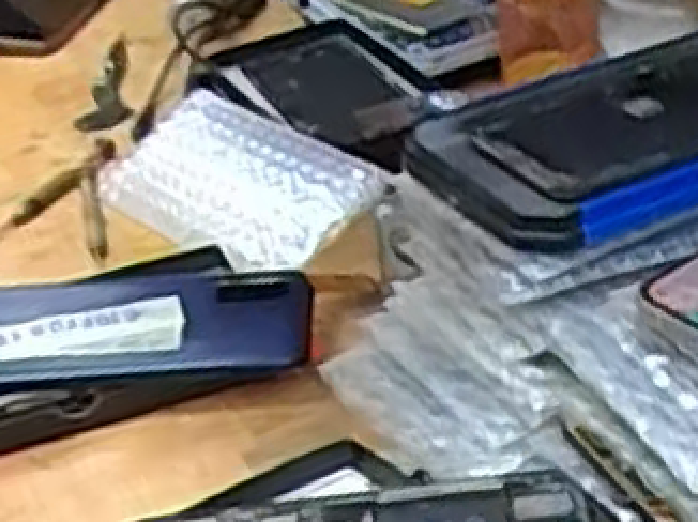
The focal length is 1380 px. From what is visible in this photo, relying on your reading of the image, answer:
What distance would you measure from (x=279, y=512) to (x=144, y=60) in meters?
0.497

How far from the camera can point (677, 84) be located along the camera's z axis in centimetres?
53.2

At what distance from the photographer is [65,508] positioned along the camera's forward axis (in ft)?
1.833

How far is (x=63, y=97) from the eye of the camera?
2.907ft

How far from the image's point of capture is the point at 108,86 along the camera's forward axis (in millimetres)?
881

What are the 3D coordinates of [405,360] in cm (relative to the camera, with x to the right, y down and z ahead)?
(2.1, 3.7, 51.6)

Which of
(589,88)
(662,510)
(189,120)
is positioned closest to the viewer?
(662,510)

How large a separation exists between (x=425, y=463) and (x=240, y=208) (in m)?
0.250

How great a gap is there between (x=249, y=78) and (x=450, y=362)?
0.394 meters

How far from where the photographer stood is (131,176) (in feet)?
2.484

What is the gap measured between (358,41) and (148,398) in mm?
346

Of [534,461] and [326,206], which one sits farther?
[326,206]

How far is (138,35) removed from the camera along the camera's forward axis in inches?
36.19

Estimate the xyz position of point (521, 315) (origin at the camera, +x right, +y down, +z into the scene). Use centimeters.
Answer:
(5.8, 1.8, 46.7)

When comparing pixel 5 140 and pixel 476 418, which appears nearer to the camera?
pixel 476 418

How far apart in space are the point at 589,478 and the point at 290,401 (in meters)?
0.184

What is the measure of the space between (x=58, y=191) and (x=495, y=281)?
36.7 centimetres

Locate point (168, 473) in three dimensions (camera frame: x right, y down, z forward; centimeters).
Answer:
(-7.5, 8.8, 57.1)

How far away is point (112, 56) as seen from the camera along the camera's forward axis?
0.907 meters

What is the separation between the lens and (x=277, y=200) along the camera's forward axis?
0.701 meters

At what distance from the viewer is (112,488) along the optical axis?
1.854 feet

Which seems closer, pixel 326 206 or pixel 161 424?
pixel 161 424

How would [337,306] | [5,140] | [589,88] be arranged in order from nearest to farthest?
1. [589,88]
2. [337,306]
3. [5,140]
